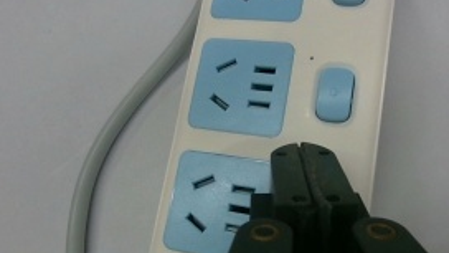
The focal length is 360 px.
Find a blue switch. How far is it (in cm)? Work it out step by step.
Position in the image: (337, 80)
Endpoints: (331, 122), (338, 67)
Apparent size = sqrt((338 - 331)^2 + (122 - 67)^2) = 55 px
True size: about 1.8 cm
Depth = focal length * true size / apparent size = 360 * 1.8 / 55 = 11.8 cm
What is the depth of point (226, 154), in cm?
12.2
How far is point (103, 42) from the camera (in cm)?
17.8
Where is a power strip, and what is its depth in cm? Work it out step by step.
Position in the image: (284, 86)
Endpoints: (183, 97), (377, 135)
Apparent size = sqrt((377 - 183)^2 + (135 - 97)^2) = 198 px
True size: about 6.9 cm
Depth = focal length * true size / apparent size = 360 * 6.9 / 198 = 12.5 cm
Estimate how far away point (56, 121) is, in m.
0.174
